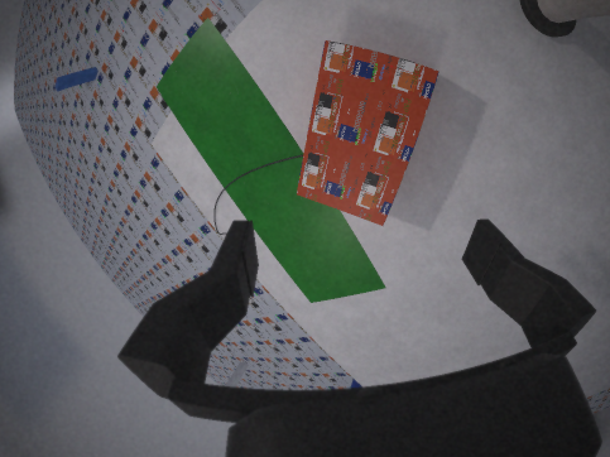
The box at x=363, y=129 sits 30 cm from the camera.
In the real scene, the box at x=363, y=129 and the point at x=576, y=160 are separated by 36 cm, point to point.
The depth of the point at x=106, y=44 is 116 cm.
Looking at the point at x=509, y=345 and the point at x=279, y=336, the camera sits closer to the point at x=509, y=345.
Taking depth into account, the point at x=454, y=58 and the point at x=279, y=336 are 228 cm apart.
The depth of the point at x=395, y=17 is 26 cm.
